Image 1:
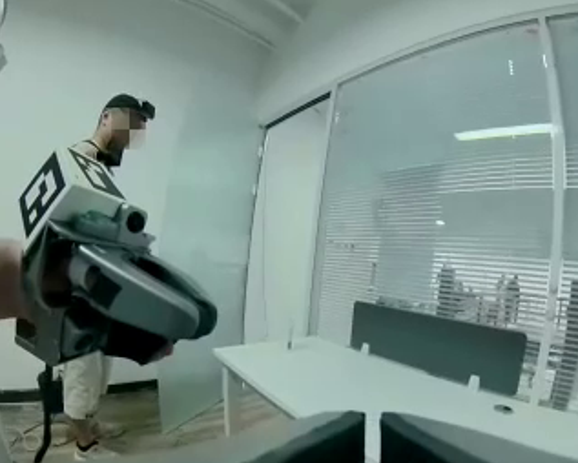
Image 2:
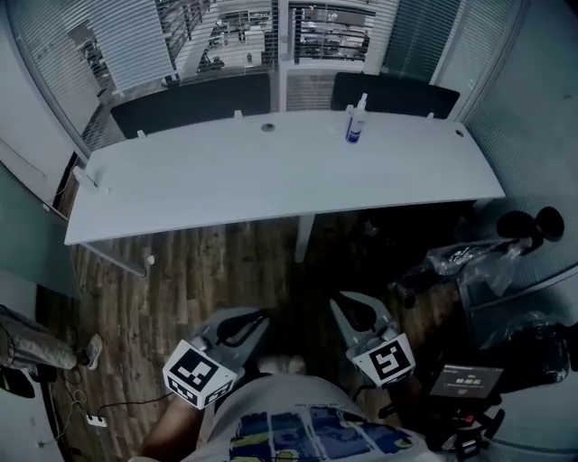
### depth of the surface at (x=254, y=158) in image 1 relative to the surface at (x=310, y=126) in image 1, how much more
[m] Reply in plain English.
Something like 0.62 m.

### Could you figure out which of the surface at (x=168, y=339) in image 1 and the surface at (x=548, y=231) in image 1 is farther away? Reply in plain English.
The surface at (x=548, y=231) in image 1 is more distant.

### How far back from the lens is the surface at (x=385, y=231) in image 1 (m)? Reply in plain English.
The depth is 1.23 m.

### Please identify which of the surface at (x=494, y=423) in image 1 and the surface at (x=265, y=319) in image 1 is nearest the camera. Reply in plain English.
the surface at (x=494, y=423) in image 1

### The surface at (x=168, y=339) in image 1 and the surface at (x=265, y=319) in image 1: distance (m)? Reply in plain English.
It's about 1.98 m.

